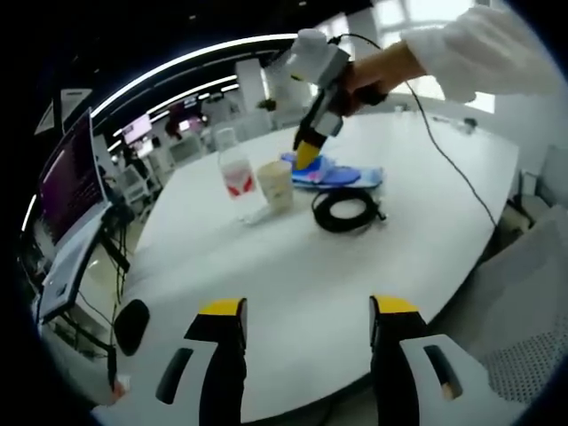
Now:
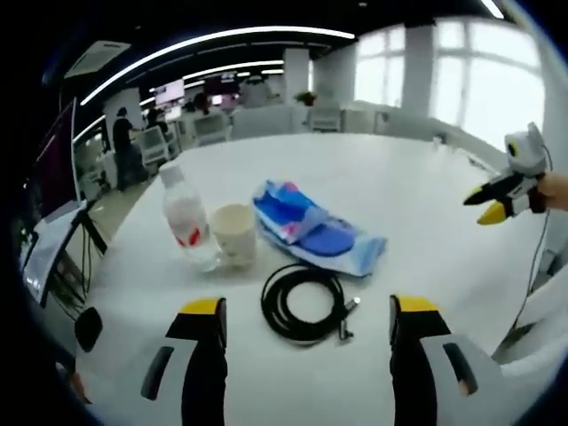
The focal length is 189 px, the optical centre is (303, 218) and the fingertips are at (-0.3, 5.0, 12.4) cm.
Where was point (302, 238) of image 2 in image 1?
[323, 178]
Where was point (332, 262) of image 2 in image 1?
[351, 185]
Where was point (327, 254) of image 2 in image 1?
[346, 182]
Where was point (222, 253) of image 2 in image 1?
[267, 202]
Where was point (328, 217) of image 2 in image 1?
[335, 167]
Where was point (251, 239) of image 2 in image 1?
[290, 183]
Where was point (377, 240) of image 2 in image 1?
[376, 168]
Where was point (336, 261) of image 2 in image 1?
[354, 184]
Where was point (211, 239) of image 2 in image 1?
[258, 190]
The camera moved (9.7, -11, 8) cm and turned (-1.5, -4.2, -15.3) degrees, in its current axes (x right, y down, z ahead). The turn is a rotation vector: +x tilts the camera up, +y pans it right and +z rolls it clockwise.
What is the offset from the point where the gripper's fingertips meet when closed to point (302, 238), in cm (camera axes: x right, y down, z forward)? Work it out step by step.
Same point in image 1: (323, 178)
Lens distortion: small
Without the rotation = (323, 178) rotated by (1.5, 4.2, 15.3) degrees = (348, 181)
Disparity in y = 181 - 238 = -57 px
Pixels from centre = 181 - 218 = -37 px
Depth = (focal length × move down - pixels from centre × move ahead) / disparity = (189 × (-11) - (-37) × 8) / (-57) = (-2079 - (-296)) / (-57) = -1783 / (-57) = 31.3 cm
Right of the camera = (x - centre x) × depth / focal length = (302 - 303) × 31.3 / 189 = -0.2 cm
Down from the camera = (y - centre y) × depth / focal length = (238 - 218) × 31.3 / 189 = 3.3 cm
Offset = (right, down, depth) - fingertips = (-0.2, 3.3, 31.3) - (-0.3, 5.0, 12.4) = (0.1, -1.7, 18.9) cm
Between the fingers? no
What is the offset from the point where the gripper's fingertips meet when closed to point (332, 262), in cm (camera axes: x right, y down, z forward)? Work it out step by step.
Same point in image 1: (351, 185)
Lens distortion: small
Without the rotation = (351, 185) rotated by (1.5, 4.2, 15.3) degrees = (374, 195)
Disparity in y = 195 - 262 = -67 px
Pixels from centre = 195 - 218 = -23 px
Depth = (focal length × move down - pixels from centre × move ahead) / disparity = (189 × (-11) - (-23) × 8) / (-67) = (-2079 - (-184)) / (-67) = -1895 / (-67) = 28.3 cm
Right of the camera ≈ 4.5 cm
Down from the camera ≈ 6.7 cm
Offset = (right, down, depth) - fingertips = (4.5, 6.7, 28.3) - (-0.3, 5.0, 12.4) = (4.8, 1.7, 15.9) cm
Between the fingers? no
